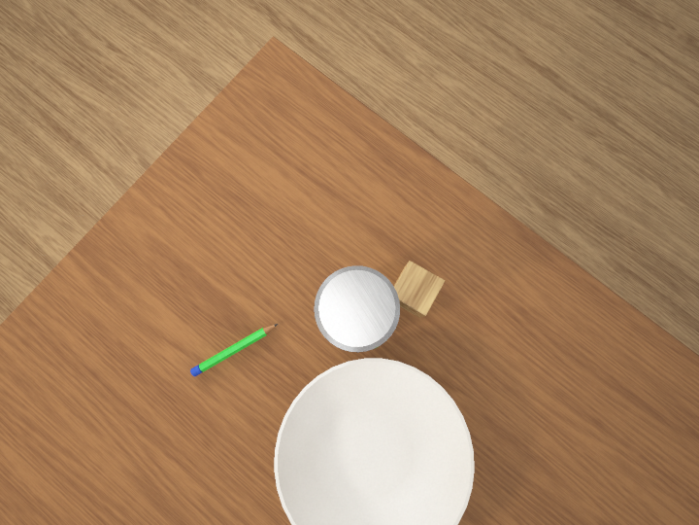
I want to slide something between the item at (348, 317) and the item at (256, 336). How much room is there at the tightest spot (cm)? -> 4.6 cm
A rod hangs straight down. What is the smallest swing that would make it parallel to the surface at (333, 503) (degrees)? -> 63°
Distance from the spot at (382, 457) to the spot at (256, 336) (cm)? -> 17.1 cm
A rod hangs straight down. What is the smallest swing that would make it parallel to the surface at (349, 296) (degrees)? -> 90°
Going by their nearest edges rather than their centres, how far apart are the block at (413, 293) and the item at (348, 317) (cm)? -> 0.4 cm
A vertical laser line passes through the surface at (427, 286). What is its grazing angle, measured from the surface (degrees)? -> 90°
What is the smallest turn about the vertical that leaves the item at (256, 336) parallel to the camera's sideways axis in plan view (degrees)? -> 30°
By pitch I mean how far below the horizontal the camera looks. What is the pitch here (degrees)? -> 80°
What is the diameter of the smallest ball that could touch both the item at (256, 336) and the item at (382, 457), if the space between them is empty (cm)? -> 7.0 cm
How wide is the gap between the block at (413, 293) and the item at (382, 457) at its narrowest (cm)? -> 4.9 cm
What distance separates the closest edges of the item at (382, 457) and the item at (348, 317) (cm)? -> 0.9 cm
